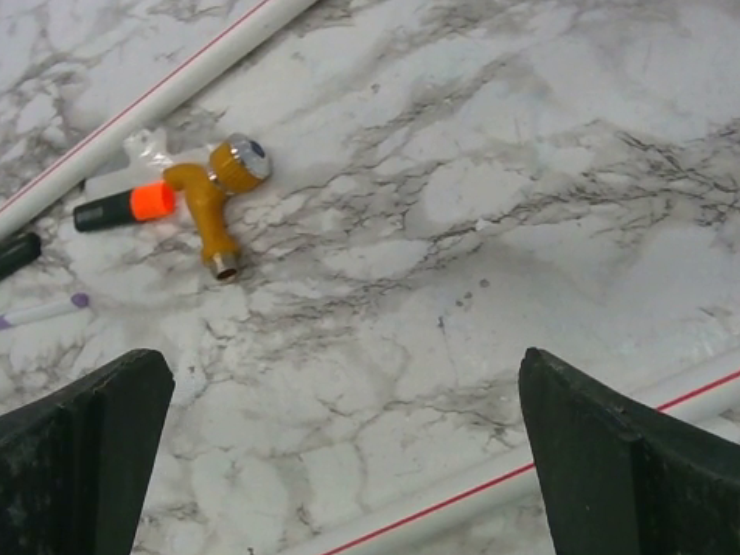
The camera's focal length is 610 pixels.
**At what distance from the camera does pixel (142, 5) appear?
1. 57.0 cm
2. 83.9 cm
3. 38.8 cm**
1.

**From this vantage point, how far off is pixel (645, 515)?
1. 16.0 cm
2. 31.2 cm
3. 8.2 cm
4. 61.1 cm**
3.

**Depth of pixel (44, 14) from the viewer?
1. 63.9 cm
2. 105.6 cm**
1.

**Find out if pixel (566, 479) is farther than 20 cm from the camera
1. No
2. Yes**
1.

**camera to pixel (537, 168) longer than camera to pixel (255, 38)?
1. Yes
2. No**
2.

